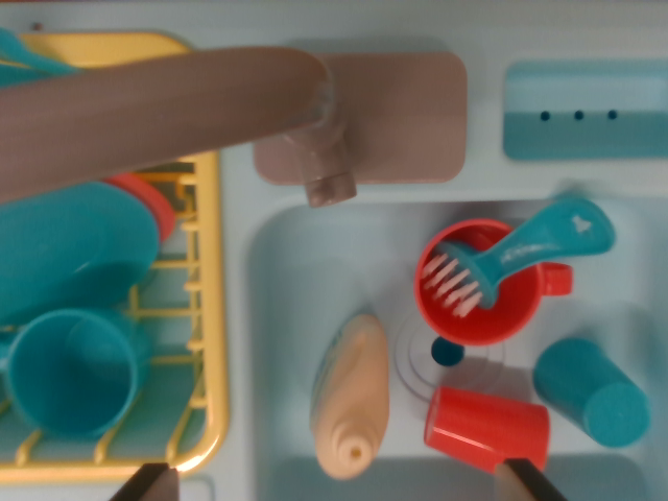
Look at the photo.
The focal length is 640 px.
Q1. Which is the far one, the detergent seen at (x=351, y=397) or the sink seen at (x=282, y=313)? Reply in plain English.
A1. The sink is further.

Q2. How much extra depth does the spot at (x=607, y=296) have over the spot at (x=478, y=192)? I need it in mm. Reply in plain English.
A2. The spot at (x=607, y=296) is farther by 65 millimeters.

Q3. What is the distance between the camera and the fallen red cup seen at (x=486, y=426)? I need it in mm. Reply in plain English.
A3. Roughly 311 millimeters from the viewpoint.

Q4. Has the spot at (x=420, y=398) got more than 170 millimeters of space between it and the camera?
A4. Yes.

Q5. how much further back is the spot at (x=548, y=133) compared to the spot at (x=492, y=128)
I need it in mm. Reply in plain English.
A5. My estimate is 43 millimeters.

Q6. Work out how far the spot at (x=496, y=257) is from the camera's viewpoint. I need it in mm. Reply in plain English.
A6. I'd say 288 millimeters.

